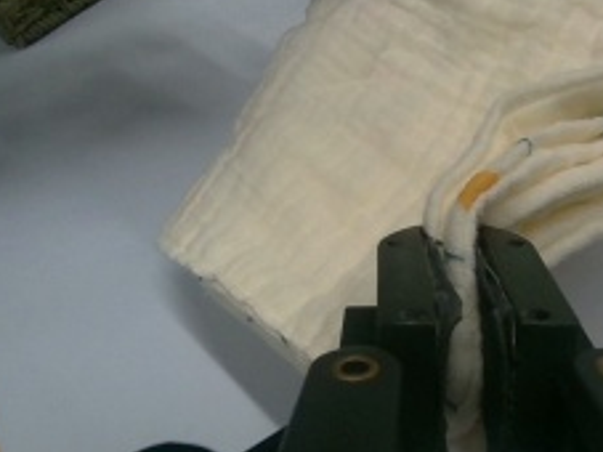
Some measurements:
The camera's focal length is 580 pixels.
<question>The surface at <344, 19>: more than 300mm from the lens or not? Return a boolean.</question>
<answer>false</answer>
<question>What depth does the camera see the surface at <245, 1> at?</question>
<answer>about 305mm</answer>
<question>What's the depth of the cloth at <476, 97> in this frame?</question>
<answer>about 140mm</answer>
<question>the depth at the surface at <221, 341>?</question>
<answer>about 193mm</answer>
<question>Of the surface at <580, 17> and the surface at <426, 73>, which is a longer way from the camera?</question>
<answer>the surface at <426, 73></answer>
<question>farther from camera: the surface at <256, 394> or the surface at <466, 97>?</question>
<answer>the surface at <256, 394></answer>
<question>The cloth at <476, 97> to the surface at <426, 73>, how far?</question>
<answer>about 20mm</answer>
